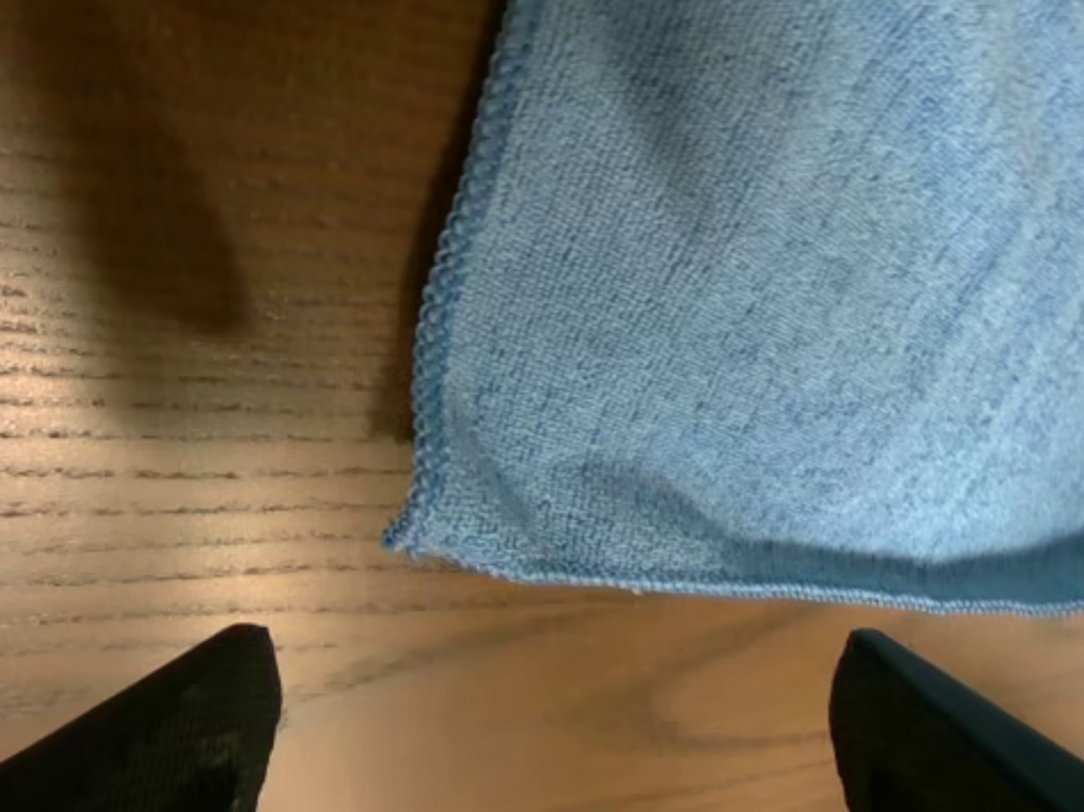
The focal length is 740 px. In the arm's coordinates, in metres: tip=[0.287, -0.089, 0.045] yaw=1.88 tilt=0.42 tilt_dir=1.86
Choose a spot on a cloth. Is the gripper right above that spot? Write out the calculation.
Cloth: at (845, 336)
Where the gripper would land: (436, 480)
Offset right in the picture ≈ 0.098 m
Offset up in the picture ≈ 0.012 m
Picture right, in the arm's axes = (cos(yaw), sin(yaw)) = (cos(1.88), sin(1.88)) = (-0.304, 0.953)
Picture up, in the arm's axes = (-sin(yaw), cos(yaw)) = (-0.953, -0.304)
Move = offset right × picture right + offset up × picture up = 0.098 × (-0.304, 0.953) + 0.012 × (-0.953, -0.304) = (-0.041, 0.090) m
Target = tip + move = (0.287, -0.089) + (-0.041, 0.090) = (0.246, 0.001) m
Length of the move = √((-0.041)² + 0.090²) = 0.099 m
Lined up (within 0.02 m)? 0.099 ≥ 0.02, so no
